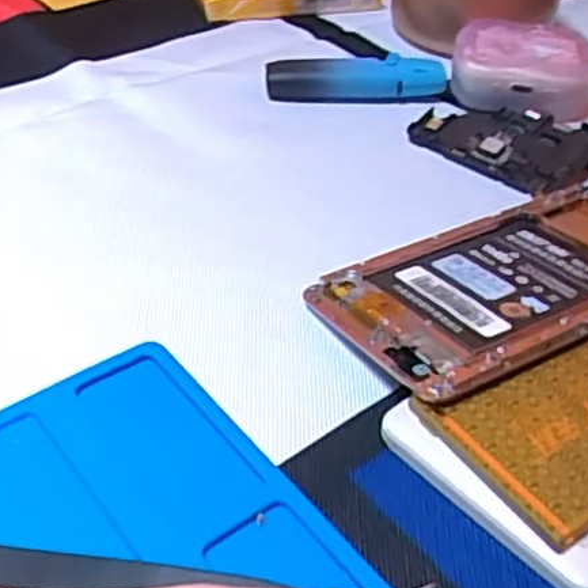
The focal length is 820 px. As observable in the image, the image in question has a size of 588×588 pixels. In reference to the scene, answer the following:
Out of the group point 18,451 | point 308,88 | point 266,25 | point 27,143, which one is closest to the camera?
point 18,451

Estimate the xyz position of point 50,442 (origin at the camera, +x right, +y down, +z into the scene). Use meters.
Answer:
(-0.065, 0.040, 0.222)

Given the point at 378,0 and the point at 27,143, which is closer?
the point at 27,143

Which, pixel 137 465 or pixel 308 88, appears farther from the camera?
pixel 308 88

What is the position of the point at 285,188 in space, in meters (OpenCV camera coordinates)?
(-0.004, -0.046, 0.357)

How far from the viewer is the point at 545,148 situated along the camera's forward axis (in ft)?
1.13

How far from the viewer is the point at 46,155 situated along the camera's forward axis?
0.34 m

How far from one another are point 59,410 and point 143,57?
0.23 metres

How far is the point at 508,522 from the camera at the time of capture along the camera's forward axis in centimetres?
20.3

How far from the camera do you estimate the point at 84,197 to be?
13.64 inches

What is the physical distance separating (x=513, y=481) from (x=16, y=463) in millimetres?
128

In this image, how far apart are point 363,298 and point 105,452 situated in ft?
0.30

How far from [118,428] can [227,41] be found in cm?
26.8

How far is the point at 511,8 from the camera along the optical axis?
421 millimetres

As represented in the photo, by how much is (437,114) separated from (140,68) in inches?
5.72

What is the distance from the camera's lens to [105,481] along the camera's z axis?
0.716 feet

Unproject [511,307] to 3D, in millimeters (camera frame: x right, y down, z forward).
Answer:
(68, 4, 255)

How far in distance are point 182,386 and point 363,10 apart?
0.30 meters

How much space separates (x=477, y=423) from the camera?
22.0 centimetres

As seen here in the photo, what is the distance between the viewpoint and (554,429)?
219 millimetres

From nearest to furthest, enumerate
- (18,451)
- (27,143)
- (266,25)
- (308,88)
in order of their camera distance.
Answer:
(18,451), (27,143), (308,88), (266,25)

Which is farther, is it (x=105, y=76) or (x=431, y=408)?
(x=105, y=76)

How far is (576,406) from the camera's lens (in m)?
0.23
